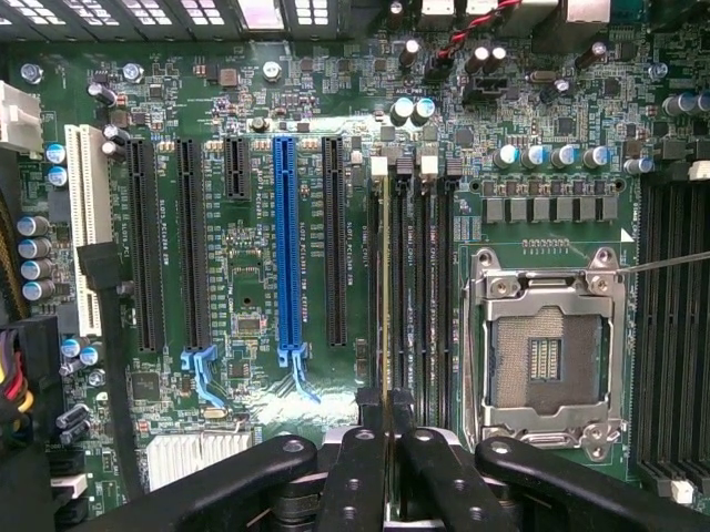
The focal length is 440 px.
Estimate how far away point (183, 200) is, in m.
0.186
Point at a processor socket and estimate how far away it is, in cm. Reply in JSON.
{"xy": [544, 368], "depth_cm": 20.1}
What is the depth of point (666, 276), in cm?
20.1
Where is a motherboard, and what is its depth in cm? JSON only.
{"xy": [344, 216], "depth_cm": 19.2}
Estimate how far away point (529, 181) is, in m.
0.195
